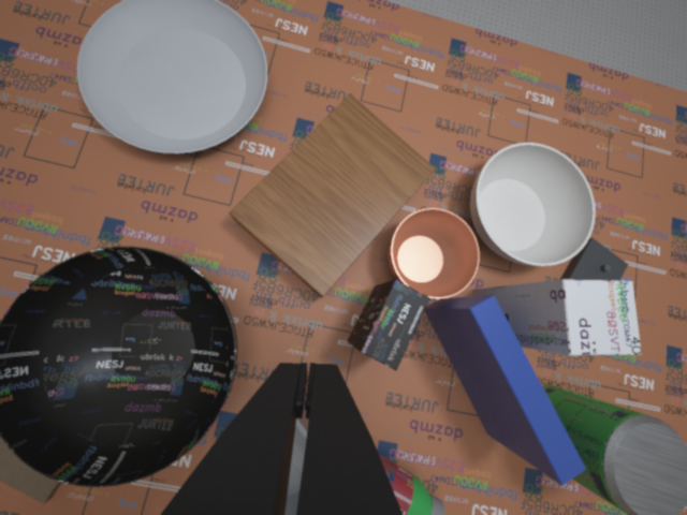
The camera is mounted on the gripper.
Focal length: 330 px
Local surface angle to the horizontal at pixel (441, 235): 52°
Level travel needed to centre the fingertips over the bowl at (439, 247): 5.6 in
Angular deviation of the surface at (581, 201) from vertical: 13°
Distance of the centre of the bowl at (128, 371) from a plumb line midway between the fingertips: 5.6 in
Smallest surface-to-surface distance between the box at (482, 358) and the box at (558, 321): 0.5 in
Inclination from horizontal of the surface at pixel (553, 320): 90°
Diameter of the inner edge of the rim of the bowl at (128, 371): 6.8 in
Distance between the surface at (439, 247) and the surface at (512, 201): 4.2 in
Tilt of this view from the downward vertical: 11°
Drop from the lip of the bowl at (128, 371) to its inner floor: 2.5 in
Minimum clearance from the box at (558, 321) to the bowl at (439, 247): 0.9 in
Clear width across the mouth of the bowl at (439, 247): 3.4 in
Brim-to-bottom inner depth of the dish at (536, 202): 1.7 in
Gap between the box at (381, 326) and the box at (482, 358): 1.0 in
